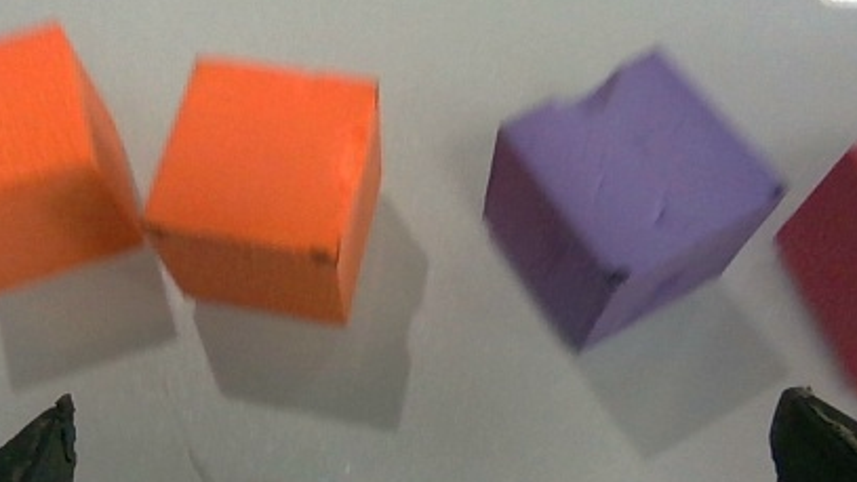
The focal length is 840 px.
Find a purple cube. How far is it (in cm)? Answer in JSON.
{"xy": [628, 194], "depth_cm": 23.0}
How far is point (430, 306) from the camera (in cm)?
28.8
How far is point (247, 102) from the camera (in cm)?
25.0
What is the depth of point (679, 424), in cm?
26.4
